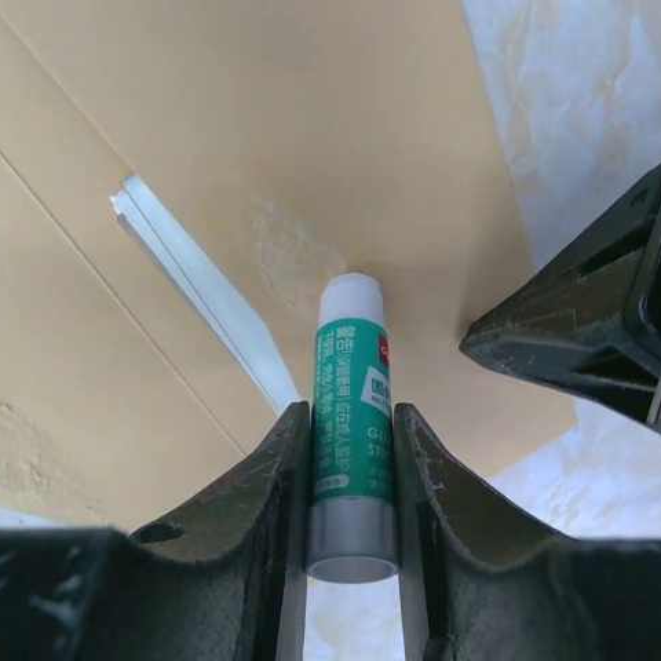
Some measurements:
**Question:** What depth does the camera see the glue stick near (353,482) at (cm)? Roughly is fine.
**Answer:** About 12cm from the camera.

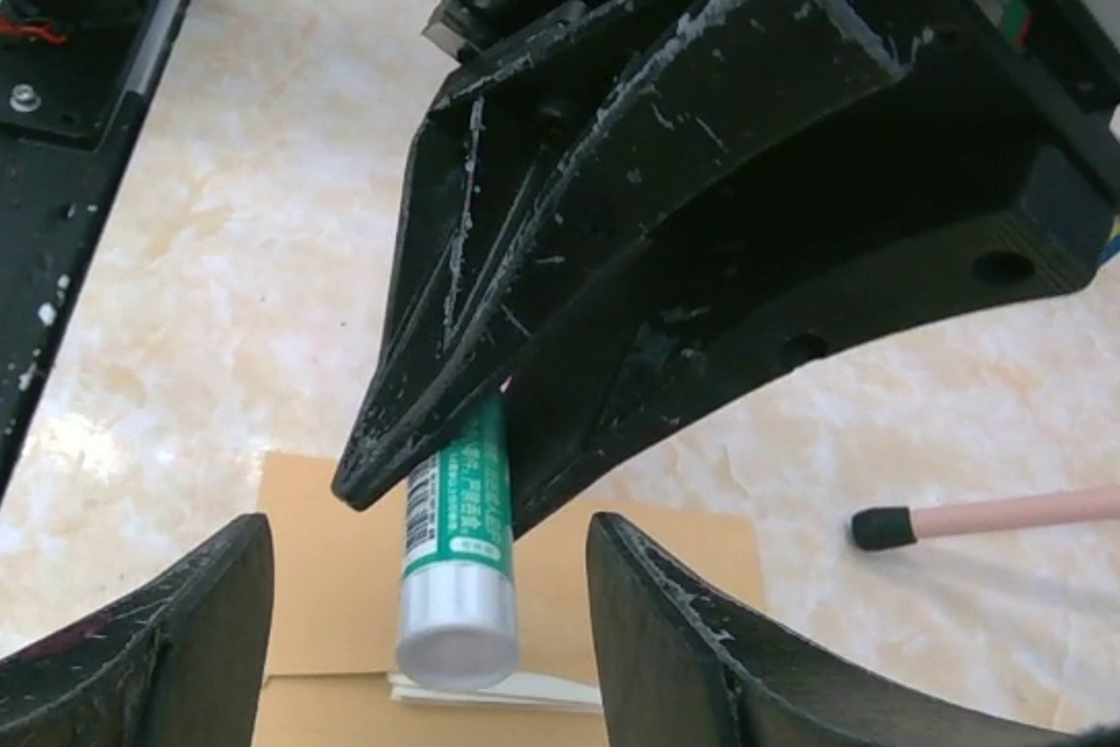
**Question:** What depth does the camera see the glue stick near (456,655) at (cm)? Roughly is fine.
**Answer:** About 14cm from the camera.

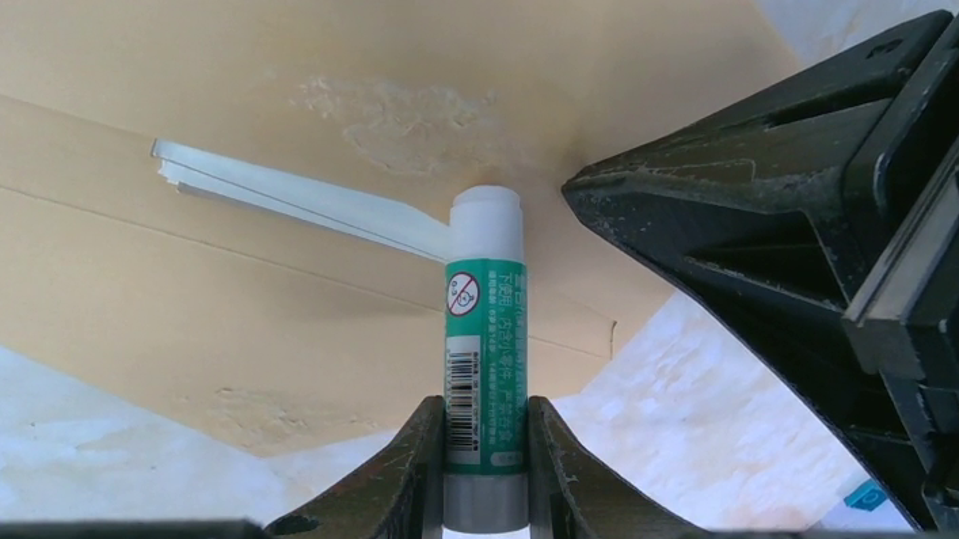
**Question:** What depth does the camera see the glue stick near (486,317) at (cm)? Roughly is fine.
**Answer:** About 13cm from the camera.

